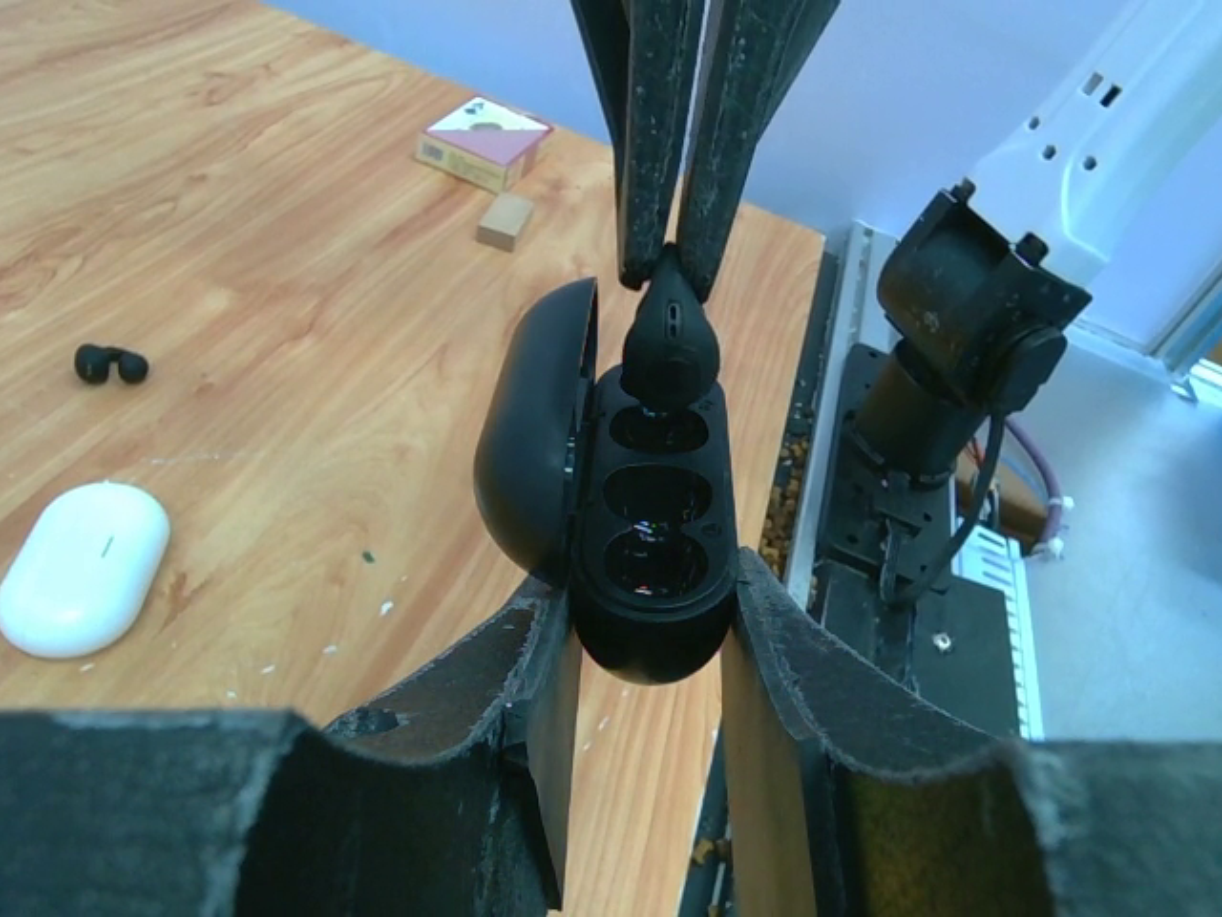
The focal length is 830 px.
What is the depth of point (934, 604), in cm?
40.2
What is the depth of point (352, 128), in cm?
56.8
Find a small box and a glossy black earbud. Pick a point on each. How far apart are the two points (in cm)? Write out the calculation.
Small box: pixel (484, 142), depth ≈ 57.0 cm
Glossy black earbud: pixel (94, 358), depth ≈ 34.3 cm
Gap across the image ≈ 21.3 cm
Depth gap = 57.0 - 34.3 = 22.7 cm
Total distance = √(gap across the image² + depth gap²) = √(21.3² + 22.7²) = 31.1 cm
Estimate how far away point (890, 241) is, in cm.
71.4
